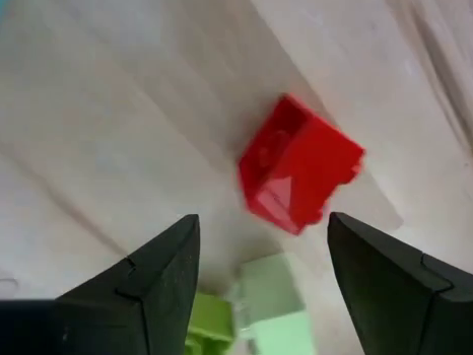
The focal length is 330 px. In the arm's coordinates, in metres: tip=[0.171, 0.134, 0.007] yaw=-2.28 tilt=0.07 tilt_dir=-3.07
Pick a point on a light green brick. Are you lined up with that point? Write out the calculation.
Light green brick: at (262, 300)
Spot straight below the gripper: (264, 204)
Error right in the picture ≈ -0.002 m
Error up in the picture ≈ -0.028 m
Picture right, in the arm's axes = (cos(yaw), sin(yaw)) = (cos(-2.28), sin(-2.28)) = (-0.651, -0.759)
Picture up, in the arm's axes = (-sin(yaw), cos(yaw)) = (0.759, -0.651)
Move = error right × picture right + error up × picture up = -0.002 × (-0.651, -0.759) + (-0.028) × (0.759, -0.651) = (-0.020, 0.020) m
Target = tip + move = (0.171, 0.134) + (-0.020, 0.020) = (0.151, 0.154) m
Distance to move = √((-0.020)² + 0.020²) = 0.028 m
Lined up (within 0.02 m)? 0.028 ≥ 0.02, so no
